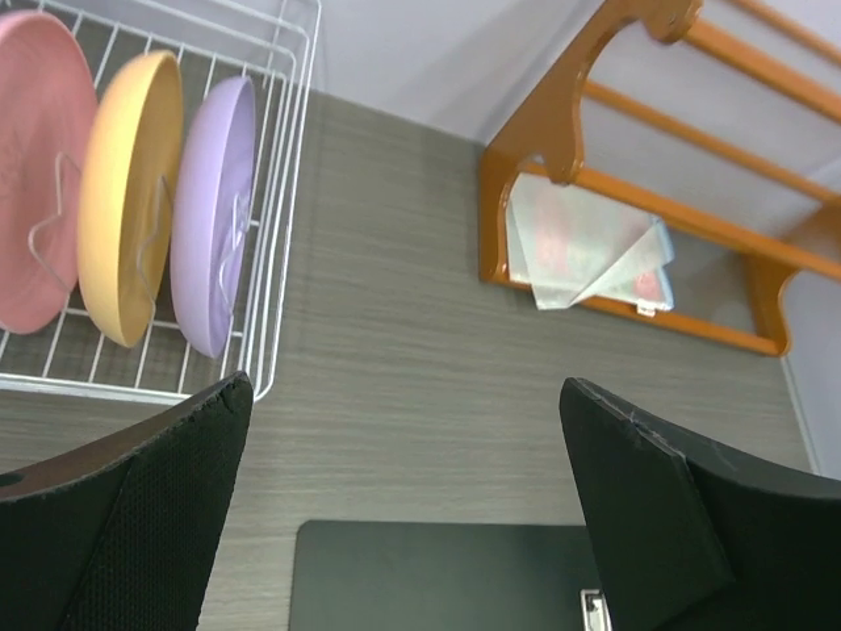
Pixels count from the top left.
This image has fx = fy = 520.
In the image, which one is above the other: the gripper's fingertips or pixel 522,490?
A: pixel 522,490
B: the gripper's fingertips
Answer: B
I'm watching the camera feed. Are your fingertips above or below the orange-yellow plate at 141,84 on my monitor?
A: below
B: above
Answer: A
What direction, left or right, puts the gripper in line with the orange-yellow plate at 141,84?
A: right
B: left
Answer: B
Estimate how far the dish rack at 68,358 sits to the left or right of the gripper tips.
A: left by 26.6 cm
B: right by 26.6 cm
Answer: A
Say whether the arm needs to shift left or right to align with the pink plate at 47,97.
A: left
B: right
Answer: A
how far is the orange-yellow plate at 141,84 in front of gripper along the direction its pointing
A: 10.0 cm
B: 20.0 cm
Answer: B
